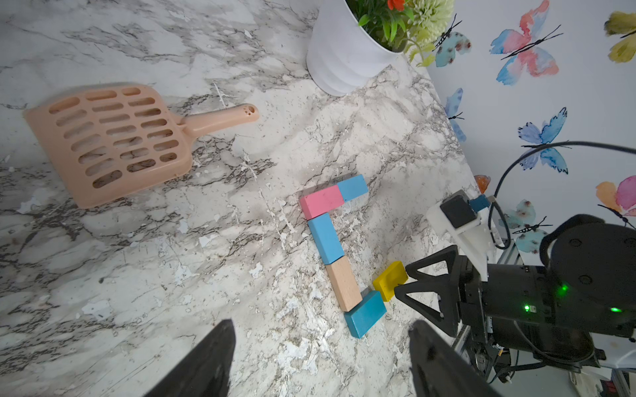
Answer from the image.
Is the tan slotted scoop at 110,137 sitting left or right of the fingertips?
Left.
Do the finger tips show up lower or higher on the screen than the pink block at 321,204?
Lower.
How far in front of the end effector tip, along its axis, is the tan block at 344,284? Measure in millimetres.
About 149 millimetres.
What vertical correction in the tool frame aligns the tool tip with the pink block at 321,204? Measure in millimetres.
49 millimetres down.
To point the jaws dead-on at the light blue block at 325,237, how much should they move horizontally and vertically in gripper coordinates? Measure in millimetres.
6 millimetres to the right, 80 millimetres down.
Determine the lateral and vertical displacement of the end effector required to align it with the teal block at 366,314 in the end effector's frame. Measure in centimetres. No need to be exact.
6 centimetres to the right, 17 centimetres down.
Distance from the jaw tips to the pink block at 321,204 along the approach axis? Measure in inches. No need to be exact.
About 8 inches.
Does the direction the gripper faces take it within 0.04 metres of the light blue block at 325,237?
No.
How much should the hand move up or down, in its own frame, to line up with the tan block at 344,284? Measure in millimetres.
129 millimetres down.
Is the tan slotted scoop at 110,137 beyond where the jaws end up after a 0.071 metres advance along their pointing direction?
Yes.
